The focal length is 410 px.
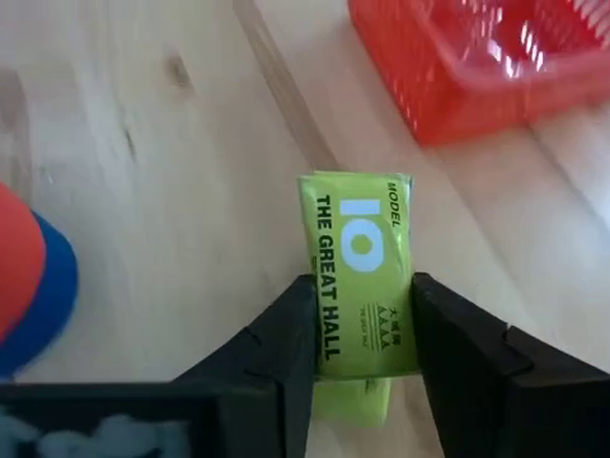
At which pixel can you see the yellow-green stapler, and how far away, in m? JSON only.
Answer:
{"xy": [359, 260], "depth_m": 0.104}

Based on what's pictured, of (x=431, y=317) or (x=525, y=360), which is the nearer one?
(x=525, y=360)

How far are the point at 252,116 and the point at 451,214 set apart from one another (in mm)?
95

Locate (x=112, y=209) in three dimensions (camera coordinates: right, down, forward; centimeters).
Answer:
(-7.2, -0.7, 16.0)

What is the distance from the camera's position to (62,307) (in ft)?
0.454

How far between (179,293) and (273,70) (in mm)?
109

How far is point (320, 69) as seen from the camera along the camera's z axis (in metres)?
0.195

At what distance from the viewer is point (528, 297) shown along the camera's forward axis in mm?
160

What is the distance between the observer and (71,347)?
0.140 metres

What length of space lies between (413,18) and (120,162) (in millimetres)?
123

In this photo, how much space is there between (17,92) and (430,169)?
0.175 meters

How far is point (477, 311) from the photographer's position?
8.0 cm

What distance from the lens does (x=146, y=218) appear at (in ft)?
0.524

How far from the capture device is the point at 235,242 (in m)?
0.159

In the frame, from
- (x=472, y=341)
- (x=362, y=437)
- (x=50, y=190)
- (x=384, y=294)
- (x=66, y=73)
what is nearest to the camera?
(x=472, y=341)

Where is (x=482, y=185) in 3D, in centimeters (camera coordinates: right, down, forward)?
(7.8, -1.9, 17.8)

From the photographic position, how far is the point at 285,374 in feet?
0.203

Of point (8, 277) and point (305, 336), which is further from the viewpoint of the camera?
point (8, 277)
